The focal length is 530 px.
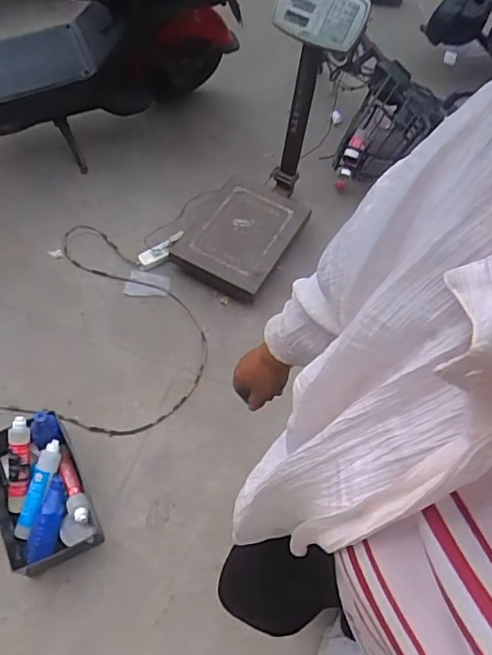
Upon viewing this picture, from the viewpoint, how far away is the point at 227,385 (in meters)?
1.54

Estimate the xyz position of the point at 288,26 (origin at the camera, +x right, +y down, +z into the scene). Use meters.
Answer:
(0.122, -0.869, 1.516)

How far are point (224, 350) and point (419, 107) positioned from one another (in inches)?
49.67

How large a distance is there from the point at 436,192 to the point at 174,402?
1.33m

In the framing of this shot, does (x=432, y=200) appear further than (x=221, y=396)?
No

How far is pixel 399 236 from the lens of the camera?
0.29 meters

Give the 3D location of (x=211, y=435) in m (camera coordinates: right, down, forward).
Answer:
(-0.096, 0.297, 1.471)

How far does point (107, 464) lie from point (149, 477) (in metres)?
0.11

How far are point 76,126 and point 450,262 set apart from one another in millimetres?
2008

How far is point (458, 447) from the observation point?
234 mm

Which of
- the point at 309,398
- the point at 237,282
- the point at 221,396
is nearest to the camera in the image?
the point at 309,398

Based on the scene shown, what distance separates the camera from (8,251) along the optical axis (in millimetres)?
1731

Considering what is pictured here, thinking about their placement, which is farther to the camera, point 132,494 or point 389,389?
point 132,494

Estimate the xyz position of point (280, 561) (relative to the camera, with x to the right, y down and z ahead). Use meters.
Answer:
(0.052, 0.351, 0.810)

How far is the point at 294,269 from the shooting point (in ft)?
5.73

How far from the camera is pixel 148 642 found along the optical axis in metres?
1.23

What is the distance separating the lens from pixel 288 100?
2.40m

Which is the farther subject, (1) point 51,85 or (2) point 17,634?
(1) point 51,85

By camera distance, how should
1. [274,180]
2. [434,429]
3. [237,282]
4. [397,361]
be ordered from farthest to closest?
1. [274,180]
2. [237,282]
3. [397,361]
4. [434,429]

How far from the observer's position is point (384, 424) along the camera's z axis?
27.9cm

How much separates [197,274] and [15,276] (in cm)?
58.6

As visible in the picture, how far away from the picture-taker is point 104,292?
1.69 m

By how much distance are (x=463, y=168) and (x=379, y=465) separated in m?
0.15
